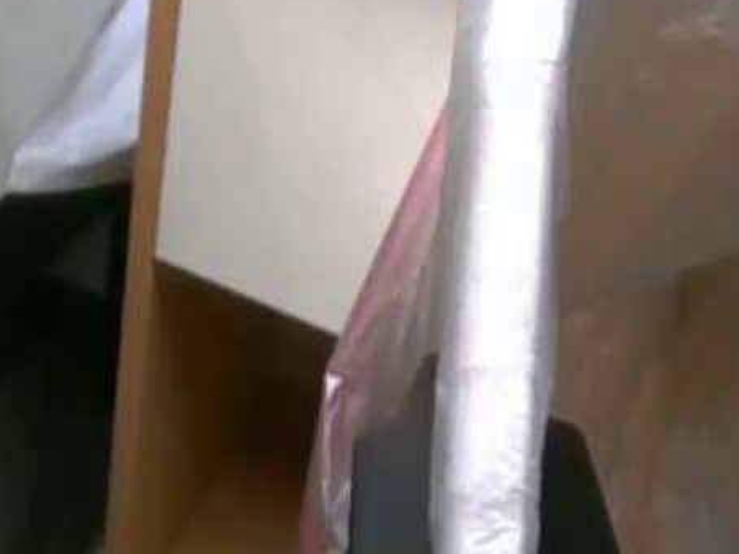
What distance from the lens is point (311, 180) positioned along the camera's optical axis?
1.108 ft

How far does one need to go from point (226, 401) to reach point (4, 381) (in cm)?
27.1

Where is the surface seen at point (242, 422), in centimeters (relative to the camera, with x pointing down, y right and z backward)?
(9.1, -10.5, -65.9)

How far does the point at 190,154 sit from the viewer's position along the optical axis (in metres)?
0.363

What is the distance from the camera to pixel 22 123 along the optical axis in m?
0.244

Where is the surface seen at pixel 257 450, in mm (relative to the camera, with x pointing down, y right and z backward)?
(108, -93, -656)

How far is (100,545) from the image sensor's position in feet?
2.077

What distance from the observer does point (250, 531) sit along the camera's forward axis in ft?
1.938

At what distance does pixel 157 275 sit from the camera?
39.9 cm

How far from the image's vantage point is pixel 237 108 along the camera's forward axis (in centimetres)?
34.4

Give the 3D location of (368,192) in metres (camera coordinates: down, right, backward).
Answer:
(-0.026, 0.000, -0.332)

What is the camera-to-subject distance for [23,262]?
483 mm

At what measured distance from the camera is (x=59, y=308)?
80.1 cm

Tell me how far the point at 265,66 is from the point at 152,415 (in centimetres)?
18.1
